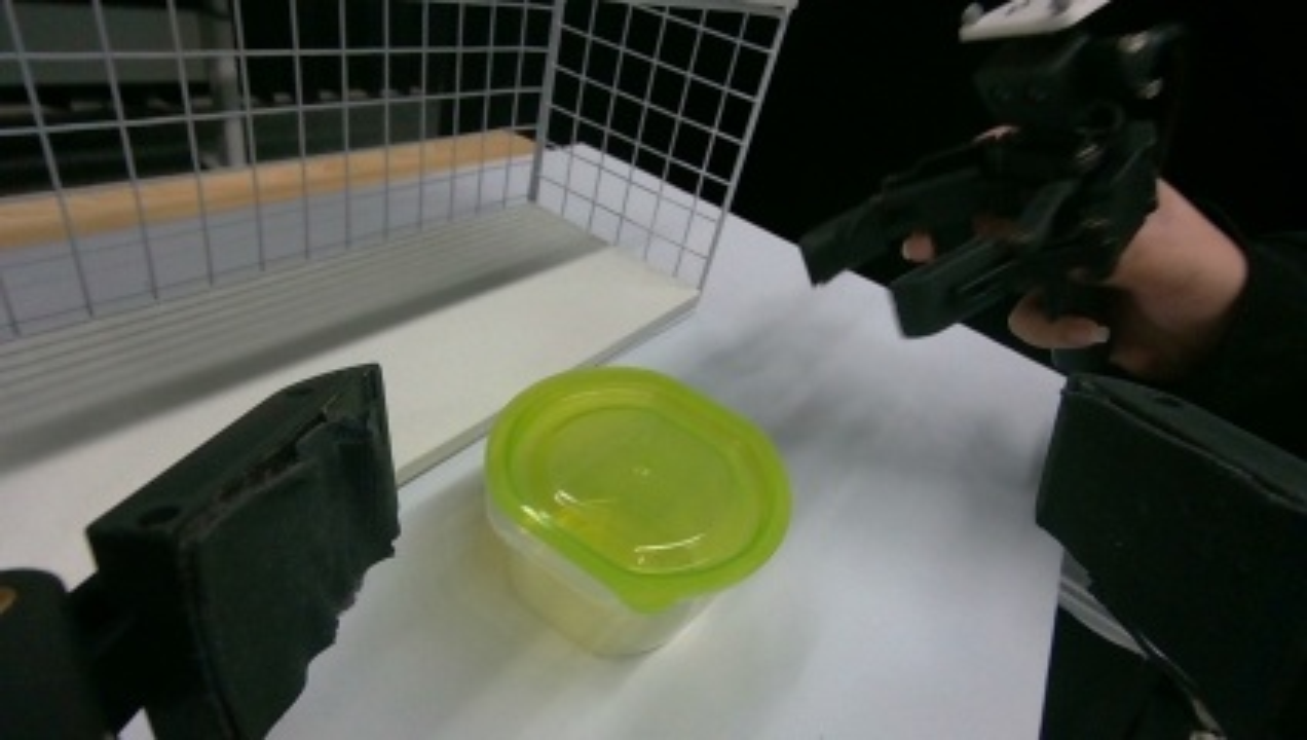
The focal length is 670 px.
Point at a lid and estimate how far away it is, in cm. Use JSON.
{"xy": [633, 470], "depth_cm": 23.2}
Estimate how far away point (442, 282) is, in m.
0.374
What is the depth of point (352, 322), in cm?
32.6
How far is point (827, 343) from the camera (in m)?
0.458
